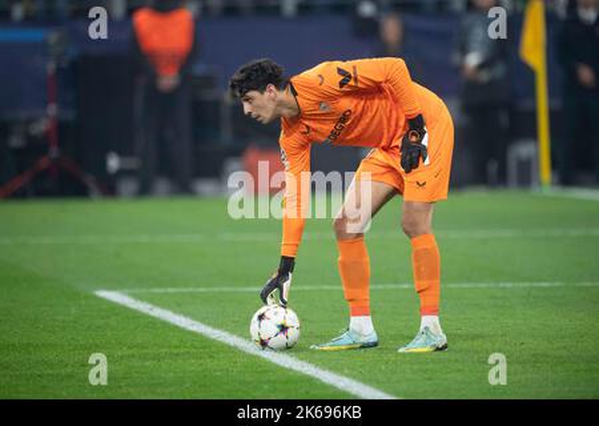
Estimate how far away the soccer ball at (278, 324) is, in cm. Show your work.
Edges: (249, 327), (300, 327)
True size ≈ 32.4 cm
Size in pixels = 300 - 249 = 51 px
Focal length ≈ 1470 px
Depth = focal length × true size / size in pixels = 1470 × 32.4 / 51 = 933.9 cm
